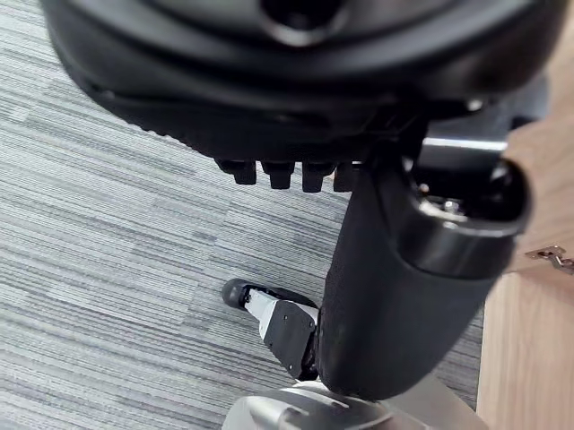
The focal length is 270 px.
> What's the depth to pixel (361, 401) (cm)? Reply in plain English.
Roughly 12 centimeters.
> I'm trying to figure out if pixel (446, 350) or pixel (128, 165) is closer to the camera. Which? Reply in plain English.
It's pixel (446, 350).
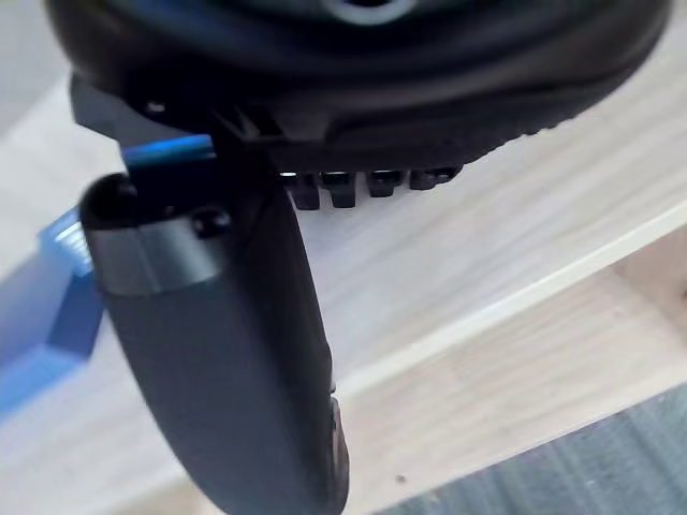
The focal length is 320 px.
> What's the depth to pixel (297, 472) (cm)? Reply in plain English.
Roughly 7 centimeters.
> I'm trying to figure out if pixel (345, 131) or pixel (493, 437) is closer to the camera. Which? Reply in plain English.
It's pixel (345, 131).
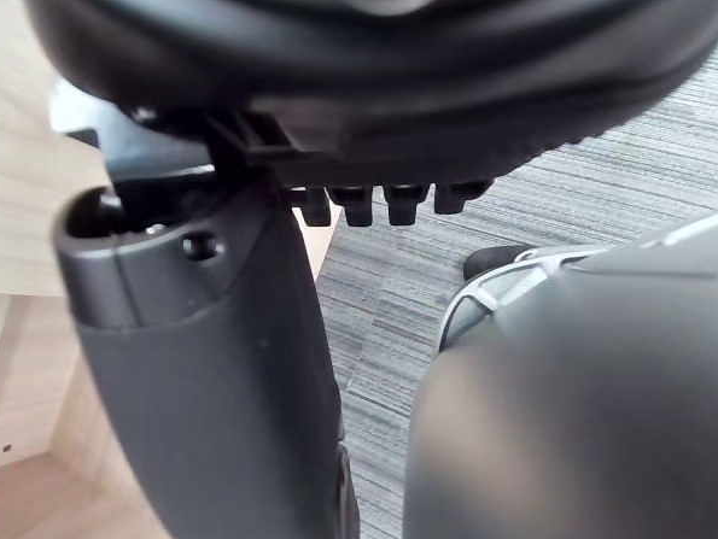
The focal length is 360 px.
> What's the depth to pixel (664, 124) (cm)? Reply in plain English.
Roughly 53 centimeters.
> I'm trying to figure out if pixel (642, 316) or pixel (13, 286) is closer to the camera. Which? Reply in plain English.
It's pixel (642, 316).
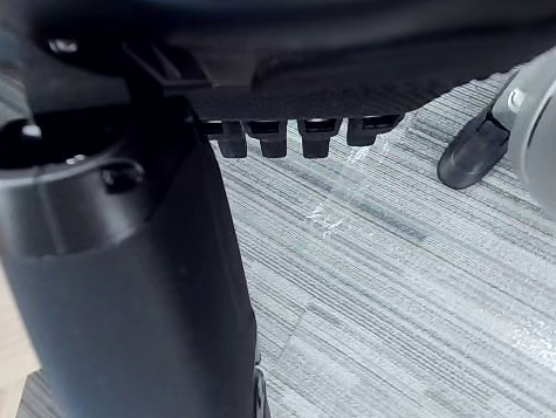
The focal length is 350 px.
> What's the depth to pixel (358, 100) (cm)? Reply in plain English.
Roughly 7 centimeters.
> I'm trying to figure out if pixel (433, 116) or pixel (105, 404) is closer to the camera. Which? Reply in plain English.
It's pixel (105, 404).
